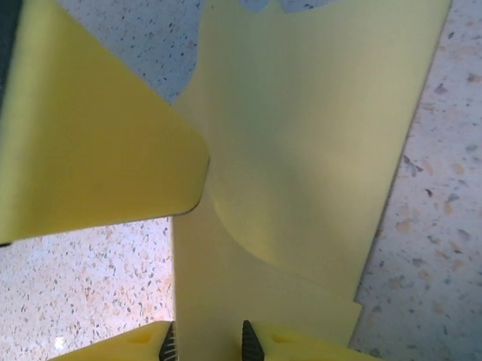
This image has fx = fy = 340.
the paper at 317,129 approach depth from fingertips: 4.8 cm
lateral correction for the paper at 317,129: right
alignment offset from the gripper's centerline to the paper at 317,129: 3.7 cm to the right / 4.6 cm up
